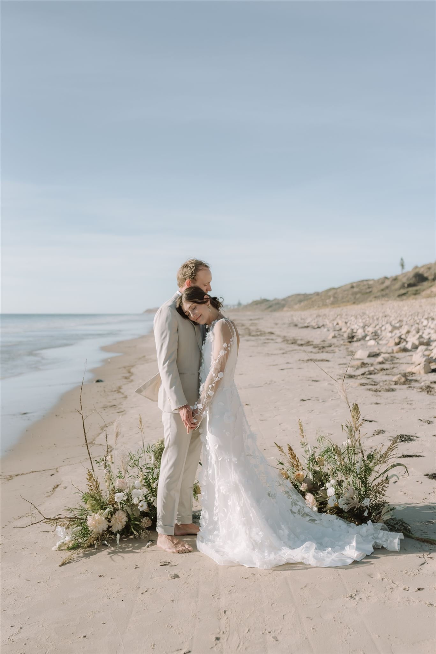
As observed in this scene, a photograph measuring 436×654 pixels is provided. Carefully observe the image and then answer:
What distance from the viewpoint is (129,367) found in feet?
51.3

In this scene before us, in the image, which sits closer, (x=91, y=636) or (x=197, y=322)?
(x=91, y=636)

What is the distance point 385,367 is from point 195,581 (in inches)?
356

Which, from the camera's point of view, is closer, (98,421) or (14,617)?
(14,617)

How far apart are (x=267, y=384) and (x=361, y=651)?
26.3 ft

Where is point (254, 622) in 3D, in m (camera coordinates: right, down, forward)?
(0.22, 1.73, 2.89)

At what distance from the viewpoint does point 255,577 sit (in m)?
3.40

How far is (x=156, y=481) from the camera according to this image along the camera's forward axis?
437 cm

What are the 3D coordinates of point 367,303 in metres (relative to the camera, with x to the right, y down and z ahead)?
(15.93, -2.46, 52.50)

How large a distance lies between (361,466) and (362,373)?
7.16 meters

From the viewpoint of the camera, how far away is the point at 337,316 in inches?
1480

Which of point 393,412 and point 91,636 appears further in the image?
point 393,412

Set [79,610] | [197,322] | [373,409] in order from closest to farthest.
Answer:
[79,610]
[197,322]
[373,409]

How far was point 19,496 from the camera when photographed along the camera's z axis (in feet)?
17.3

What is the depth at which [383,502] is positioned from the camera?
414cm

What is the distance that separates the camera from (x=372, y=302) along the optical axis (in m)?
55.3

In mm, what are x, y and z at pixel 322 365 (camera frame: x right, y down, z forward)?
(2710, 984, 12734)

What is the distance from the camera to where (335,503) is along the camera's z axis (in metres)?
4.10

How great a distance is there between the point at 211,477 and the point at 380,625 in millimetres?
1581

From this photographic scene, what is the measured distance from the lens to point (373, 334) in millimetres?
18844

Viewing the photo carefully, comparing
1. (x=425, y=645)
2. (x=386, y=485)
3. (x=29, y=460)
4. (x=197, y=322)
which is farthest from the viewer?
(x=29, y=460)

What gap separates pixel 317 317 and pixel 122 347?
21.1 m

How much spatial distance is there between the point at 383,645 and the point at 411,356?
10.8 meters
